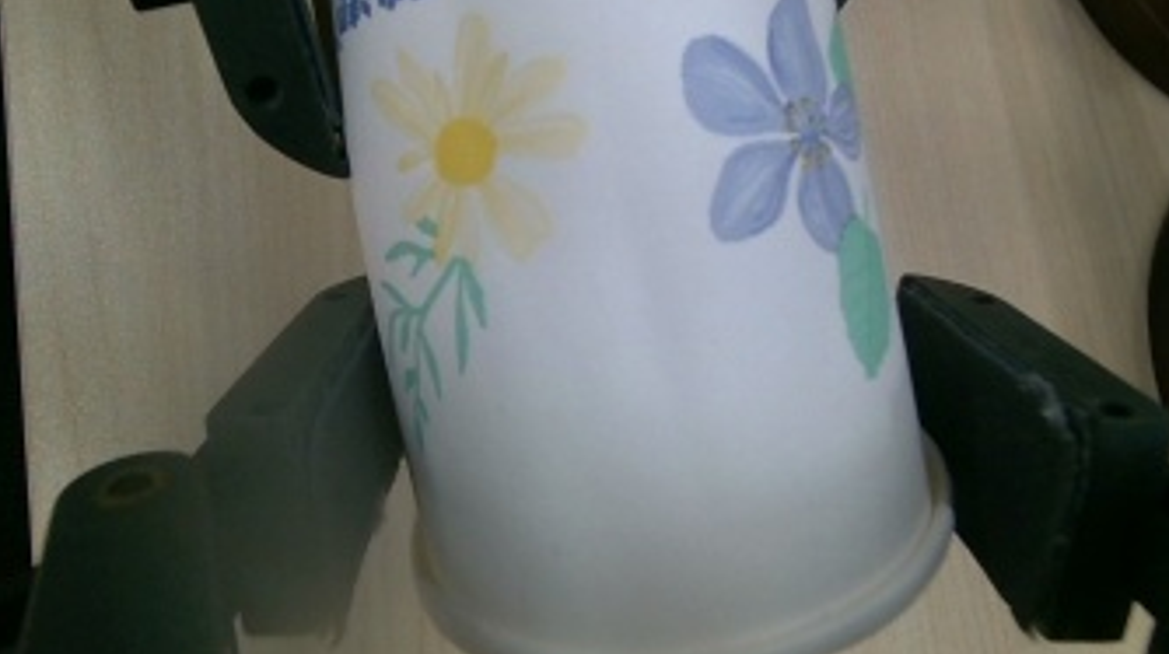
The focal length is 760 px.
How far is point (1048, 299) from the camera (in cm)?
15.3
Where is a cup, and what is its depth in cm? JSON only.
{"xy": [687, 522], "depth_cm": 5.4}
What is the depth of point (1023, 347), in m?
0.070
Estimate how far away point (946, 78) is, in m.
0.157
